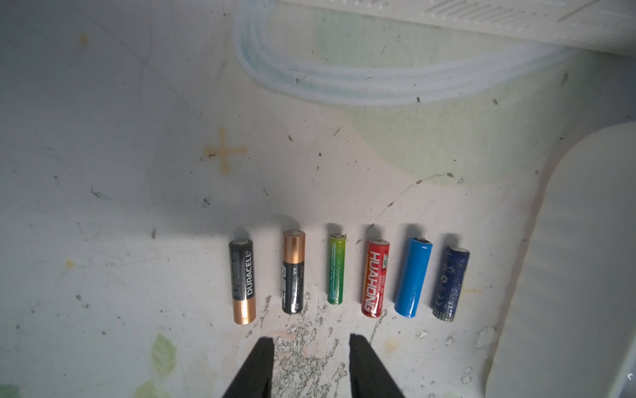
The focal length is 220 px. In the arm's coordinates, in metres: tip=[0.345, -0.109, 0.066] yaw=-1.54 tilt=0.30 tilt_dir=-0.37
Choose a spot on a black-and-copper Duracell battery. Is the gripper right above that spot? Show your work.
Black-and-copper Duracell battery: at (292, 236)
Where the gripper would land: (303, 283)
Error right in the image ≈ -0.006 m
Error up in the image ≈ 0.028 m
Image right, in the arm's axes = (cos(yaw), sin(yaw)) = (cos(-1.54), sin(-1.54)) = (0.031, -1.000)
Image up, in the arm's axes = (-sin(yaw), cos(yaw)) = (1.000, 0.031)
Move = error right · image right + error up · image up = -0.006 · (0.031, -1.000) + 0.028 · (1.000, 0.031) = (0.028, 0.007) m
Target = tip + move = (0.345, -0.109) + (0.028, 0.007) = (0.373, -0.102) m
Distance to move = √(0.028² + 0.007²) = 0.029 m
Lined up (within 0.02 m)? 0.029 ≥ 0.02, so no
